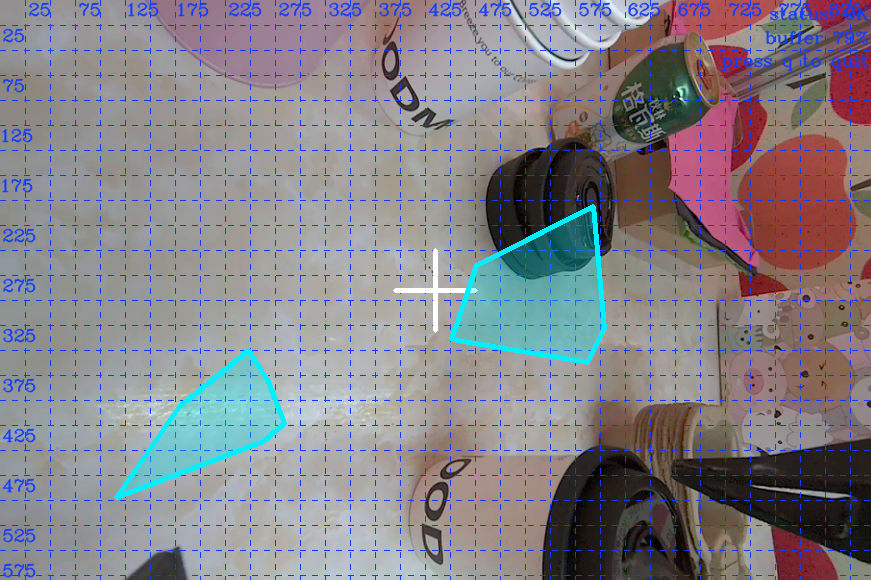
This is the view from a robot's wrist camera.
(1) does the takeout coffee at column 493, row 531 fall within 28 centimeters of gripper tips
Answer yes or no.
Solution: Yes.
